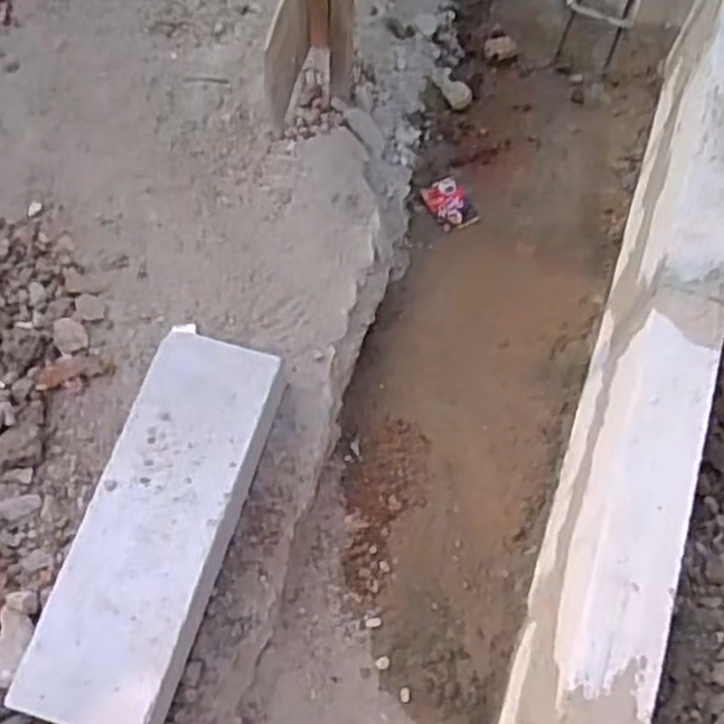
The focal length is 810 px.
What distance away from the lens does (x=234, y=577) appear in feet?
4.20

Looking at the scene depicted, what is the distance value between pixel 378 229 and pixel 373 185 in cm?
10.1

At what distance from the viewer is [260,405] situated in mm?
1281

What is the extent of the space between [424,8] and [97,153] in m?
0.84

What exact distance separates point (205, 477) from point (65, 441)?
311 millimetres

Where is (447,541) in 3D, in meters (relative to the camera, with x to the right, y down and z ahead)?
(0.150, 0.316, 1.421)

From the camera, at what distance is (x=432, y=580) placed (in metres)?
1.39

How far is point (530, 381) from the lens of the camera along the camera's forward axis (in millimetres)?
1518

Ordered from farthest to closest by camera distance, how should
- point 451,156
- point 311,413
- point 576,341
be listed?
point 451,156
point 576,341
point 311,413

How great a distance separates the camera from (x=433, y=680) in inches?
52.52

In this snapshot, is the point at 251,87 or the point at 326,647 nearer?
the point at 326,647

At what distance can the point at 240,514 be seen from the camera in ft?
4.28

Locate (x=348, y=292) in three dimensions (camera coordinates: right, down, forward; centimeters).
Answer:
(-2.4, -12.6, 146.5)

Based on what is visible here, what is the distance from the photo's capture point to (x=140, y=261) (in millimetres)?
1538

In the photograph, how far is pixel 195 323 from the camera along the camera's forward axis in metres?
1.47

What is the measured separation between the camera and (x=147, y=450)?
1.26 metres

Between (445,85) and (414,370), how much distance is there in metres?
0.69

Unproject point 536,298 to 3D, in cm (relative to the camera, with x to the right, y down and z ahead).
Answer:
(33.7, -12.3, 156.0)

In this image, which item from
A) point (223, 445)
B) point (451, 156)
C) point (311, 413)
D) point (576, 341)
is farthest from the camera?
point (451, 156)

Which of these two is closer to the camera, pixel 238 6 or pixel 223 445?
pixel 223 445

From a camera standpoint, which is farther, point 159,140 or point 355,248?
point 159,140

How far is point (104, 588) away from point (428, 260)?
2.888ft

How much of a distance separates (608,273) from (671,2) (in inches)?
34.53
